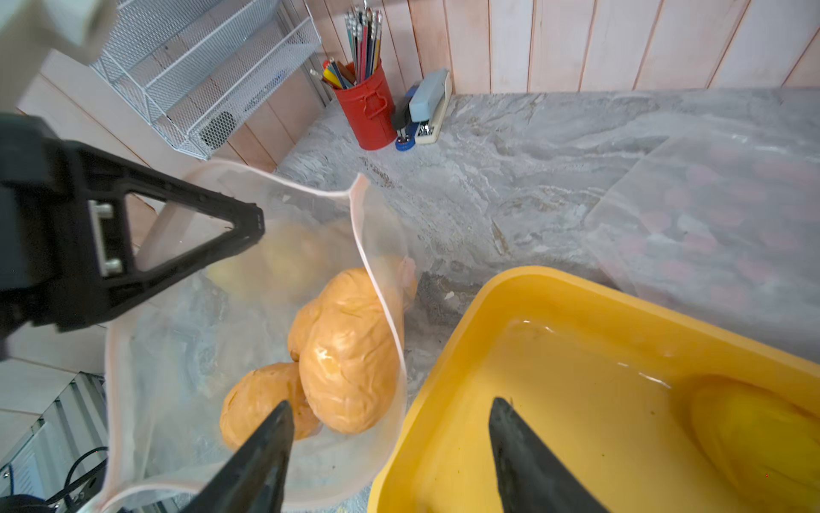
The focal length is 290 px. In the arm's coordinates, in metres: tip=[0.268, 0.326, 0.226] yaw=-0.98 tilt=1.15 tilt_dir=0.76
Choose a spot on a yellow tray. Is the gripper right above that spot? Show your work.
Yellow tray: pixel (593, 360)
Spot straight below the gripper: (476, 461)
Error right in the picture ≈ 0.116 m
Error up in the picture ≈ 0.070 m
Picture right, in the arm's axes = (cos(yaw), sin(yaw)) = (cos(-0.98), sin(-0.98)) = (0.557, -0.830)
Picture up, in the arm's axes = (-sin(yaw), cos(yaw)) = (0.830, 0.557)
Move = error right × picture right + error up × picture up = 0.116 × (0.557, -0.830) + 0.070 × (0.830, 0.557) = (0.123, -0.057) m
Goal = tip + move = (0.268, 0.326) + (0.123, -0.057) = (0.391, 0.269) m
Length of the move = √(0.123² + (-0.057)²) = 0.136 m
Lined up (within 0.02 m)? 0.136 ≥ 0.02, so no
